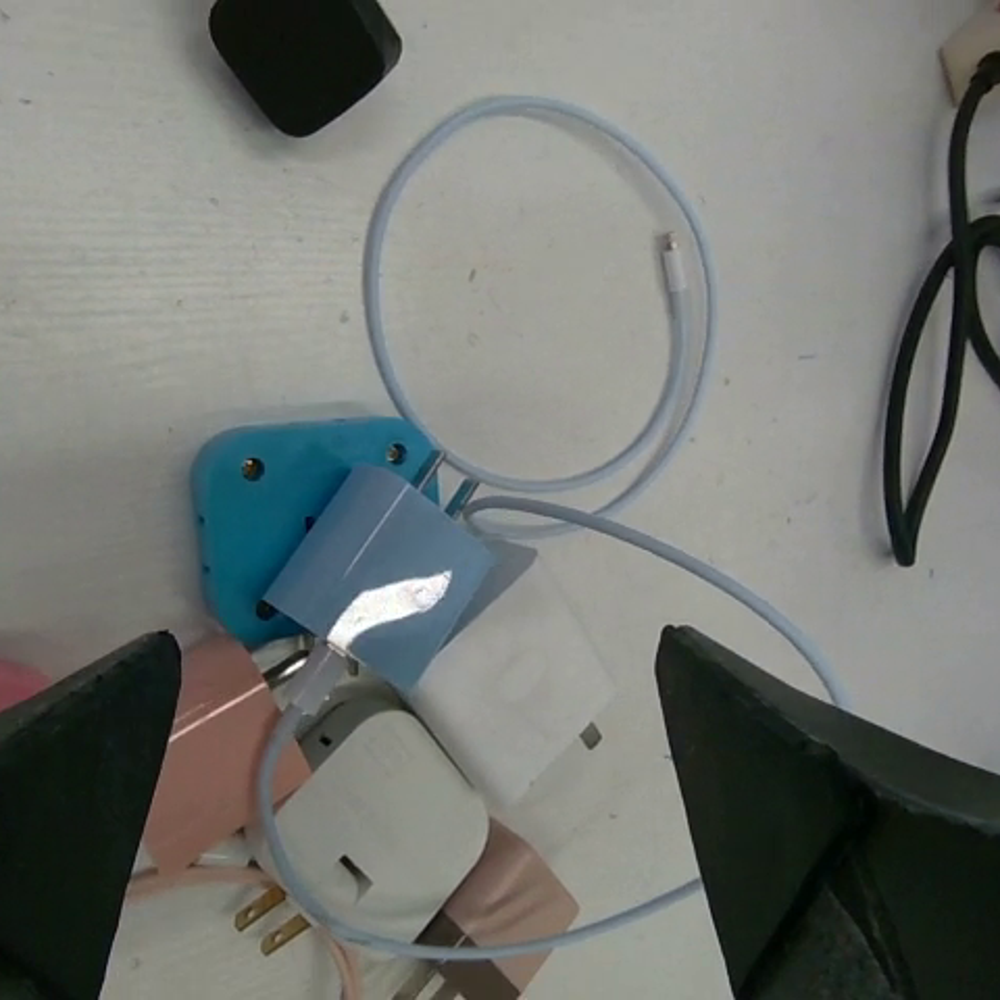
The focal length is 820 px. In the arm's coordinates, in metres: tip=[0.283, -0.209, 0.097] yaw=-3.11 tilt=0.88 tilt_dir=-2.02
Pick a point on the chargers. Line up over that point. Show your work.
Chargers: pixel (390, 823)
Going straight down, the gripper lands at: (334, 598)
Gap right in the image ≈ 0.027 m
Gap up in the image ≈ -0.072 m
Image right, in the arm's axes = (cos(yaw), sin(yaw)) = (cos(-3.11), sin(-3.11)) = (-1.000, -0.032)
Image up, in the arm's axes = (-sin(yaw), cos(yaw)) = (0.032, -1.000)
Move = gap right × image right + gap up × image up = 0.027 × (-1.000, -0.032) + (-0.072) × (0.032, -1.000) = (-0.029, 0.071) m
Goal = tip + move = (0.283, -0.209) + (-0.029, 0.071) = (0.254, -0.138) m
Length of the move = √((-0.029)² + 0.071²) = 0.077 m
Lined up to begin with (within 0.02 m)? 0.077 ≥ 0.02, so no
